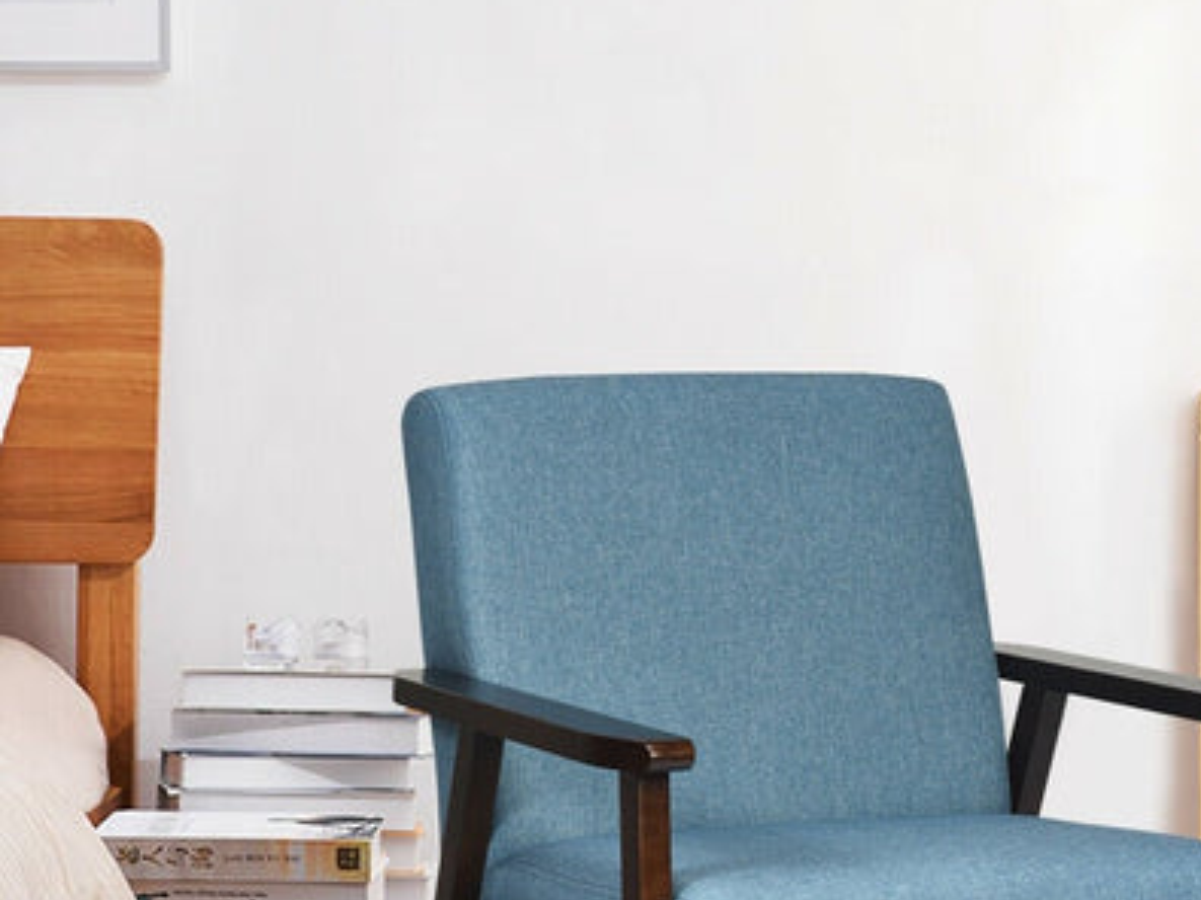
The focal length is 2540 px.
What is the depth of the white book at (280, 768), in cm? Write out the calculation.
Opposite edges: (161, 769), (433, 778)
Physical span: about 33.7 cm
Span in the image = sqrt((433 - 161)^2 + (778 - 769)^2) = 272 px
Distance from the camera = focal length * physical span / span in the image = 2540 * 33.7 / 272 = 314.7 cm
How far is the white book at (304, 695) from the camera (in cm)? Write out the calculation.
Opposite edges: (179, 689), (394, 692)
Physical span: about 26.6 cm
Span in the image = sqrt((394 - 179)^2 + (692 - 689)^2) = 215 px
Distance from the camera = focal length * physical span / span in the image = 2540 * 26.6 / 215 = 314.3 cm
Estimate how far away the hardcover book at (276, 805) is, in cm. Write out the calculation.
Opposite edges: (161, 803), (420, 811)
Physical span: about 32.1 cm
Span in the image = sqrt((420 - 161)^2 + (811 - 803)^2) = 259 px
Distance from the camera = focal length * physical span / span in the image = 2540 * 32.1 / 259 = 314.8 cm
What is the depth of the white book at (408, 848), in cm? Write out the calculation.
Opposite edges: (382, 848), (435, 849)
Physical span: about 6.6 cm
Span in the image = sqrt((435 - 382)^2 + (849 - 848)^2) = 53 px
Distance from the camera = focal length * physical span / span in the image = 2540 * 6.6 / 53 = 316.3 cm
